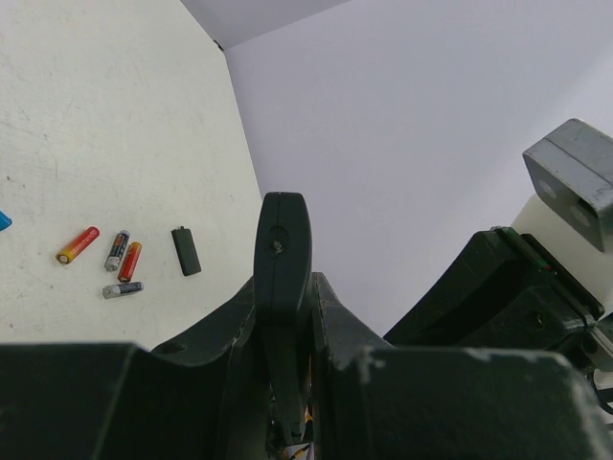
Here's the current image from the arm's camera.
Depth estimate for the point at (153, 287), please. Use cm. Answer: Roughly 38.1 centimeters.
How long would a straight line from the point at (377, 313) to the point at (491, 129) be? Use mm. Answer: Straight line: 458 millimeters.
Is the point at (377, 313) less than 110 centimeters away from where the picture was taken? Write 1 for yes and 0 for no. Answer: 1
